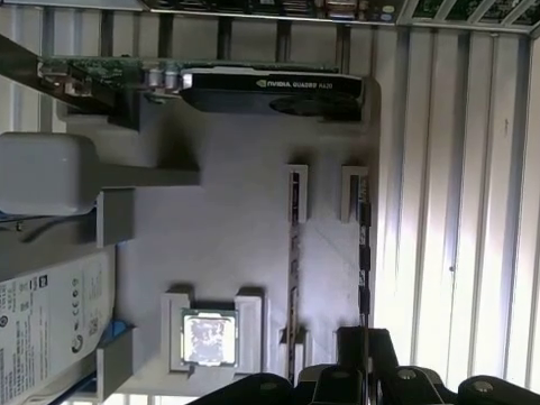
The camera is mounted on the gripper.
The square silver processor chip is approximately 3.5 cm in width.
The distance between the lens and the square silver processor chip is 28.3 cm.
